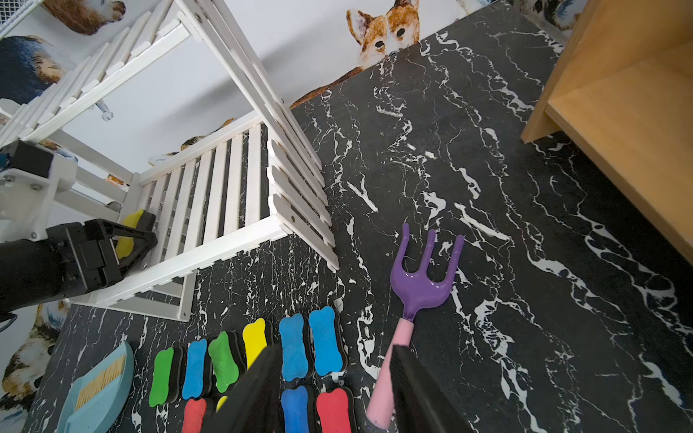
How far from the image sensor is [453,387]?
0.250m

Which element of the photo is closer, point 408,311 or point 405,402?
point 405,402

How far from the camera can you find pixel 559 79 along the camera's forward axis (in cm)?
23.9

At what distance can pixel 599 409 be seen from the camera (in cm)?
20.8

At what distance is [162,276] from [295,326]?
0.168 metres

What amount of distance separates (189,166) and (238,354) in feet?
0.917

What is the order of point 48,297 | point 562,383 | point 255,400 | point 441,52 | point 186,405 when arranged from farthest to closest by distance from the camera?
point 441,52, point 186,405, point 48,297, point 562,383, point 255,400

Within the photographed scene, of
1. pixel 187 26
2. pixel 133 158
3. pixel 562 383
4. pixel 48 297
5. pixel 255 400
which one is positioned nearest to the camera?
pixel 255 400

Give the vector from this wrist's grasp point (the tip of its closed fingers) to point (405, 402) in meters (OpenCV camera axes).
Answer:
(0.023, 0.006, -0.015)

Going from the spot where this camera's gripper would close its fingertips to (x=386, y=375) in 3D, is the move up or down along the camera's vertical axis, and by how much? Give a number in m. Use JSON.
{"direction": "down", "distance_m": 0.110}

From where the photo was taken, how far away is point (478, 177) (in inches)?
13.11

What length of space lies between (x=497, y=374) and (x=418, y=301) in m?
0.094

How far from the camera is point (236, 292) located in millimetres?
412

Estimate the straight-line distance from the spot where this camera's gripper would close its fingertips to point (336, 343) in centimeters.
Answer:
22.2

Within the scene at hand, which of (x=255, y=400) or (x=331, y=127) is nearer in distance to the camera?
(x=255, y=400)

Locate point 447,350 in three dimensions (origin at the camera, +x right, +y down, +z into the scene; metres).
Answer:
(0.122, 0.134, 0.266)

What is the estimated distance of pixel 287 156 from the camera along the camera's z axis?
0.310 metres

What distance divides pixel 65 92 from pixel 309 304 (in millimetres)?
344

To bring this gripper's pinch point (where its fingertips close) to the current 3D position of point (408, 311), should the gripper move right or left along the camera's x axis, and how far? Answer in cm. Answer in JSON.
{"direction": "right", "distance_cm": 8.5}

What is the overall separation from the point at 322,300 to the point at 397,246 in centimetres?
12.7

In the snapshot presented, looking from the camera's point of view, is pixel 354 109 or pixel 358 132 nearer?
pixel 358 132

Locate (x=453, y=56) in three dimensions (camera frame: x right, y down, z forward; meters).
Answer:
(0.216, -0.280, 0.447)

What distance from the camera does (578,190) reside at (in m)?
0.281

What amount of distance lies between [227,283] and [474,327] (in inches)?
14.89

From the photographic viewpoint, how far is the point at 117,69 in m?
0.206

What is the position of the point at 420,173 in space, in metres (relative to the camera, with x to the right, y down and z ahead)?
(0.129, -0.065, 0.371)

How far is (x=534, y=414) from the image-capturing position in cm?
22.1
